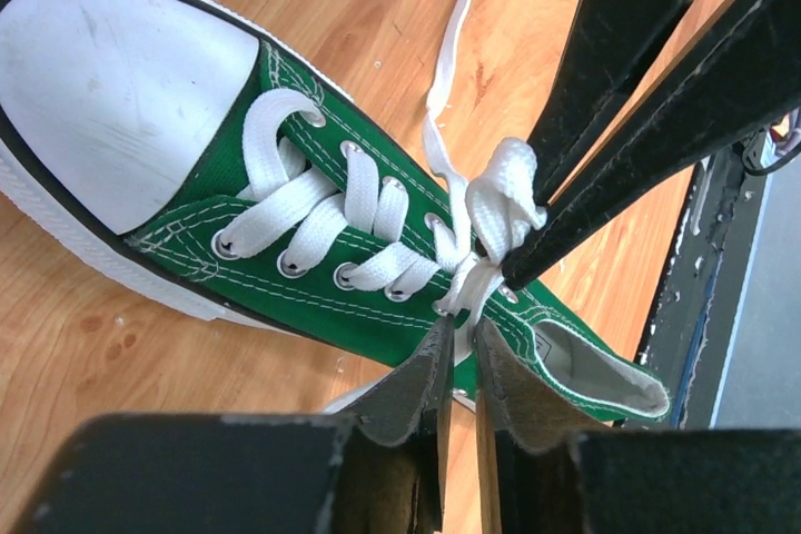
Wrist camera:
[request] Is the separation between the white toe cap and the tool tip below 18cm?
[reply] yes
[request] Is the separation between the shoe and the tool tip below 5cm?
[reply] no
